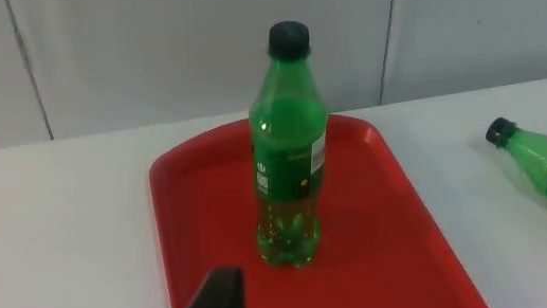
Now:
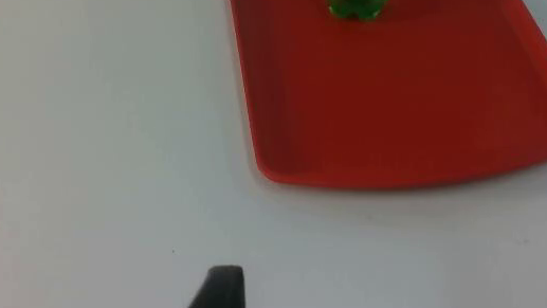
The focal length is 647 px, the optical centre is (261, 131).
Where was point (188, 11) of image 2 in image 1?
[121, 268]
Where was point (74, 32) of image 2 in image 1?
[0, 306]
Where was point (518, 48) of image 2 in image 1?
[448, 290]
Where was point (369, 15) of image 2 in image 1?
[302, 262]
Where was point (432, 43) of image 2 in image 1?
[366, 290]
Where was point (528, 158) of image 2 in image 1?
out of view
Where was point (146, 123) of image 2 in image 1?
out of view
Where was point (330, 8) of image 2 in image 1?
[263, 257]
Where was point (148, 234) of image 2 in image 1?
out of view
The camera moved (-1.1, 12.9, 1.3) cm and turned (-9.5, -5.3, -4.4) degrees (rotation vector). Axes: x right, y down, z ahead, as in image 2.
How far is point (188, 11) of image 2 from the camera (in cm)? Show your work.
In image 1: (121, 268)
Lens distortion: small
With the camera's turn undone = (121, 268) rotated by (9.5, 5.3, 4.4) degrees = (179, 149)
Disparity in y = 149 − 11 = 138 px
Pixels from centre = 149 − 131 = 18 px
Depth = (focal length × move down − pixels from centre × move ahead) / disparity = (647 × 12.9 − 18 × 1.3) / 138 = (8346.3 − 23.4) / 138 = 8322.9 / 138 = 60.3 cm
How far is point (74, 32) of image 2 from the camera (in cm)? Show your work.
In image 1: (0, 306)
Lens distortion: small
With the camera's turn undone = (0, 306) rotated by (9.5, 5.3, 4.4) degrees = (66, 174)
Disparity in y = 174 − 32 = 142 px
Pixels from centre = 174 − 131 = 43 px
Depth = (focal length × move down − pixels from centre × move ahead) / disparity = (647 × 12.9 − 43 × 1.3) / 142 = (8346.3 − 55.9) / 142 = 8290.4 / 142 = 58.4 cm
